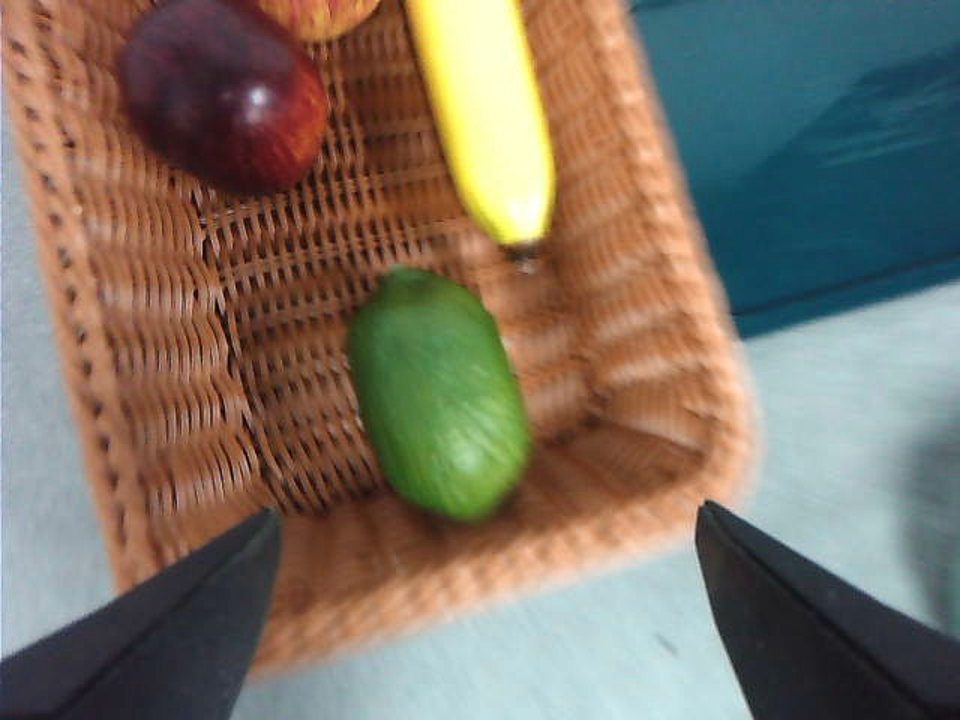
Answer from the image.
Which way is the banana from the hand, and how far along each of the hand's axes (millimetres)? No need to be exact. Left by 4 millimeters, up by 69 millimeters, forward by 146 millimeters.
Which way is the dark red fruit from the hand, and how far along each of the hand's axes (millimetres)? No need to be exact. Left by 80 millimeters, up by 74 millimeters, forward by 115 millimeters.
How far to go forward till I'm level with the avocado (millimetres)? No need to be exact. 83 millimeters.
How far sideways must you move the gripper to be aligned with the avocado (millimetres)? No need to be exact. Left by 17 millimeters.
